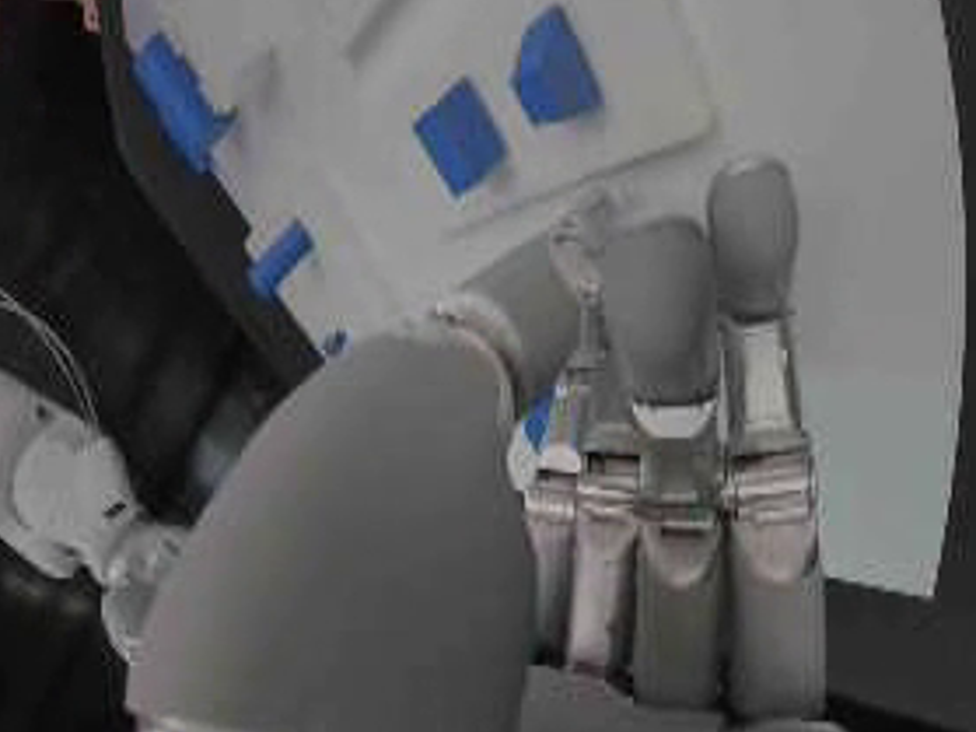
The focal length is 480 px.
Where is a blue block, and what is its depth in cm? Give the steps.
Position in the image: (554, 78)
Endpoints: (530, 24), (570, 118)
Span in the image = √((570 − 530)² + (118 − 24)²) = 102 px
True span ≈ 2.0 cm
Distance from the camera = focal length × true span / span in the image = 480 × 2.0 / 102 = 9.4 cm
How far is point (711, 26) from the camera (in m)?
0.082
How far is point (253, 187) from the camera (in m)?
0.285
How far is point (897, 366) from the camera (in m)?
0.098
